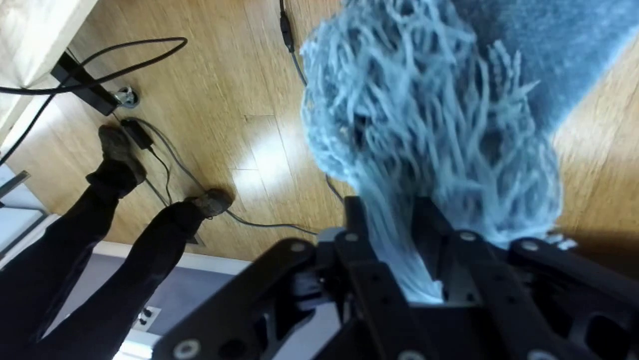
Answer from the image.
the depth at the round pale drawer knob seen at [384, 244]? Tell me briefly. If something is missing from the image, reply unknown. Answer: unknown
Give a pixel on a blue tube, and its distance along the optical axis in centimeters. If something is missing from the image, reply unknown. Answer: unknown
